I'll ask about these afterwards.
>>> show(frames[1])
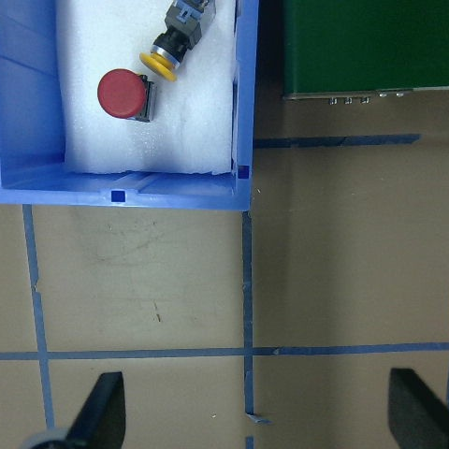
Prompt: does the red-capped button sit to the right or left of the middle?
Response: left

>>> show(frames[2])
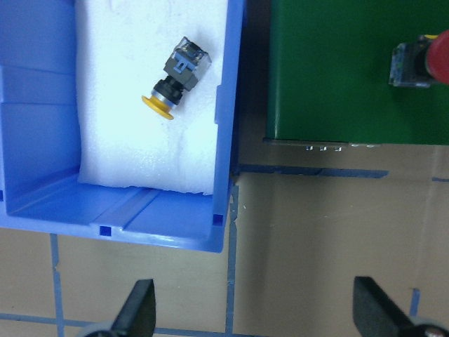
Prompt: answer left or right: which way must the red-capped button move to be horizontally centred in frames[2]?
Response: left

